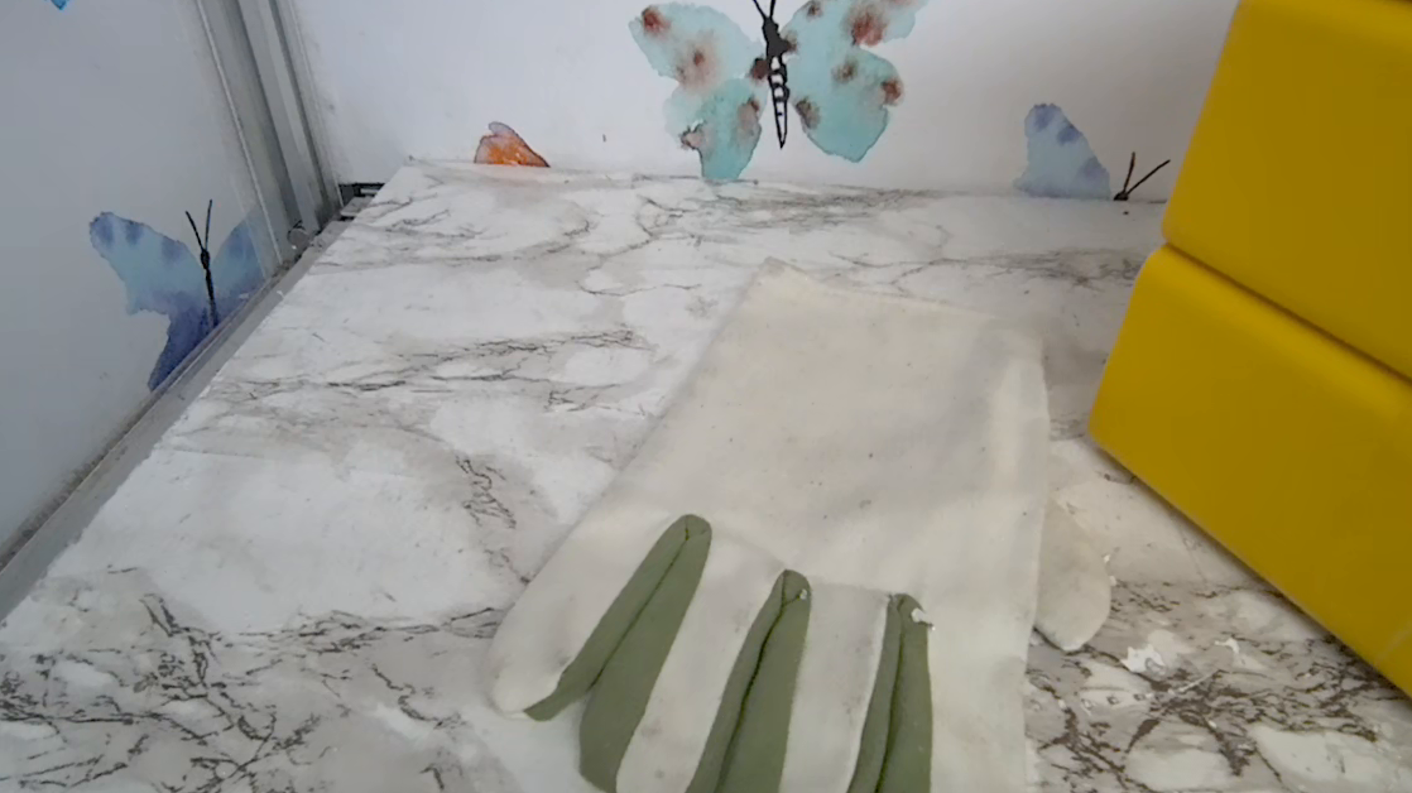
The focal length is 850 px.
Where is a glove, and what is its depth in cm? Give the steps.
Pixel: (774, 610)
Edges: (539, 572), (1032, 612)
Apparent size = sqrt((1032 - 539)^2 + (612 - 572)^2) = 495 px
Physical size ≈ 14.2 cm
Distance from the camera = focal length * physical size / apparent size = 850 * 14.2 / 495 = 24.4 cm
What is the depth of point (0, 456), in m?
0.328
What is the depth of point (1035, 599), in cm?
24.2
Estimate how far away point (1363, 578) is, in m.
0.238
